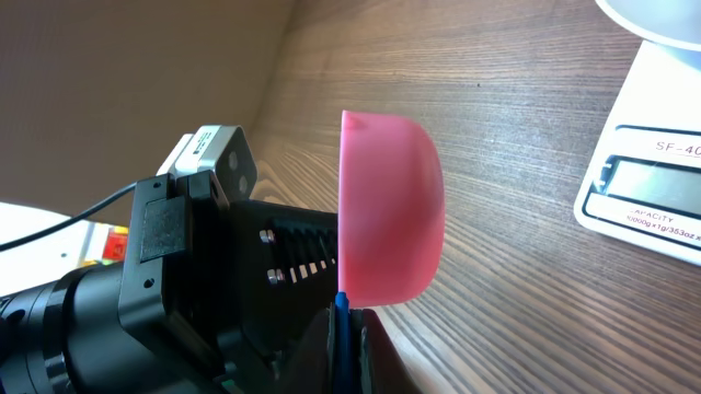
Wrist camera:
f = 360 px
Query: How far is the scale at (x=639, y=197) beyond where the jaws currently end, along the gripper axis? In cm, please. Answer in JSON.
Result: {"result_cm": 10.2}
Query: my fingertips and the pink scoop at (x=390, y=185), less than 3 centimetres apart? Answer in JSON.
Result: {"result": false}
